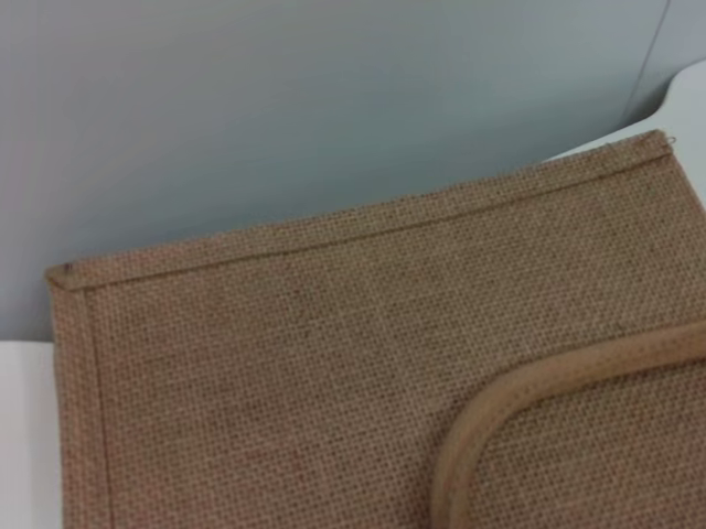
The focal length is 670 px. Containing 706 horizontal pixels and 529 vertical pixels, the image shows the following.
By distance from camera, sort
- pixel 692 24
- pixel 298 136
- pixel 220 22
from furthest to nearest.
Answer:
pixel 692 24 > pixel 298 136 > pixel 220 22

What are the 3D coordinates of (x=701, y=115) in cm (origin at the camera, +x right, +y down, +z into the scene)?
(19.3, -8.3, 36.9)

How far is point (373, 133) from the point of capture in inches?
12.47

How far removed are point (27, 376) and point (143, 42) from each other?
0.148 m

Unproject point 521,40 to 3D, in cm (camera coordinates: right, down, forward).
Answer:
(8.3, -10.8, 32.0)

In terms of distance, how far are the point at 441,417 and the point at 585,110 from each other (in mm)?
210

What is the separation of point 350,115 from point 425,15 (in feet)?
0.170

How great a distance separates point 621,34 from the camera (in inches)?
13.85

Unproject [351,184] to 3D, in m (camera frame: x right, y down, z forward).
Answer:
(0.003, -0.041, 0.335)

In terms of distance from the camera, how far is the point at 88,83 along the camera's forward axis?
24.4cm

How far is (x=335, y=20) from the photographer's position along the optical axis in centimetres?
26.5

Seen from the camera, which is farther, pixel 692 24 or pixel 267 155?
pixel 692 24

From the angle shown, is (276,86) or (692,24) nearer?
(276,86)

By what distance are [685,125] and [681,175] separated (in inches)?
2.31

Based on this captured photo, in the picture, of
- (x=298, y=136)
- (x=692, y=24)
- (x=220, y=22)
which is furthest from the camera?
(x=692, y=24)

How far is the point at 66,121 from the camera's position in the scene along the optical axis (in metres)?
0.251

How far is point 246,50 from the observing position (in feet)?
0.849

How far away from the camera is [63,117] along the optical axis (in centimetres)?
25.0

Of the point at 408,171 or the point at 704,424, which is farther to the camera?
the point at 408,171

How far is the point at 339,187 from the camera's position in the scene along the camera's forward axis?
333mm

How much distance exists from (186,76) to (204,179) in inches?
1.95

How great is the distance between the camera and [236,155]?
291mm

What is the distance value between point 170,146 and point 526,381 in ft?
0.568
